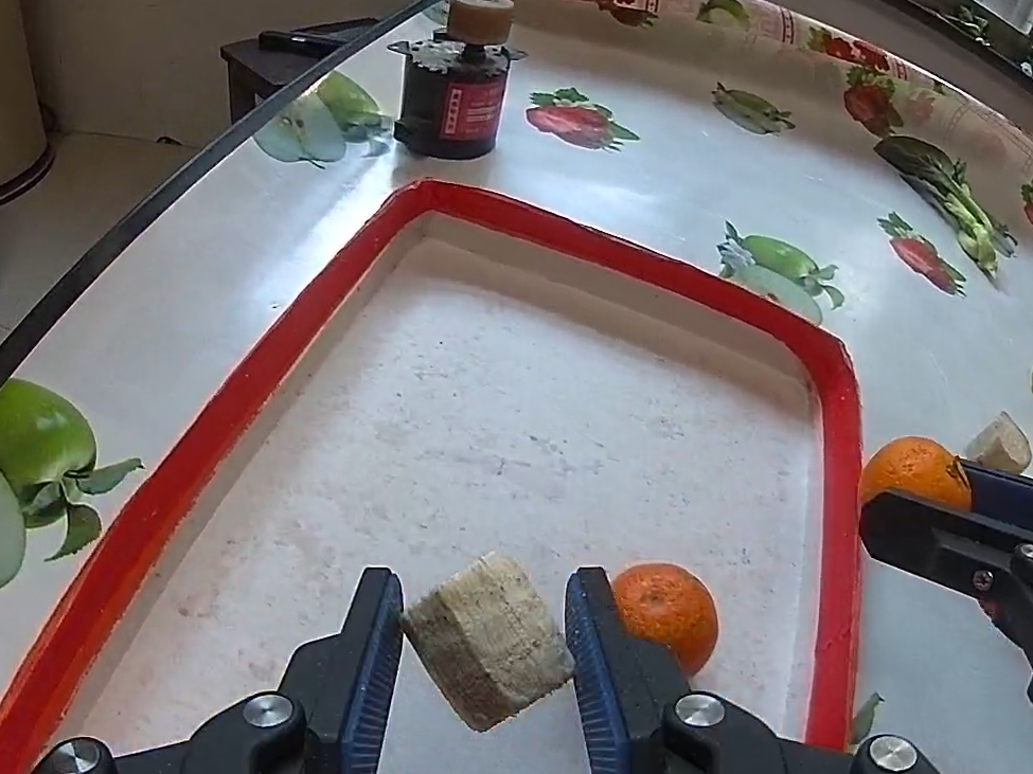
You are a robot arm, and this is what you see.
(1) The gripper's maximum opening is 1 cm. Is the beige cut chunk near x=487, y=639 narrow enough to go between the fingers?
Solution: nope
(2) Quick one: in the image, is the beige cut chunk down or up from the green fruit near x=28, y=428?
Solution: down
(3) Which side of the image would the green fruit near x=28, y=428 move toward on its way to the orange near x=663, y=605, the left or the right?
Solution: right
(4) Judging by the photo, is the green fruit near x=28, y=428 more to the left or more to the right than the beige cut chunk?
Solution: left
(5) To get the green fruit near x=28, y=428 to the orange near x=663, y=605, which way does it have to go in the frame: down or up?
Solution: down
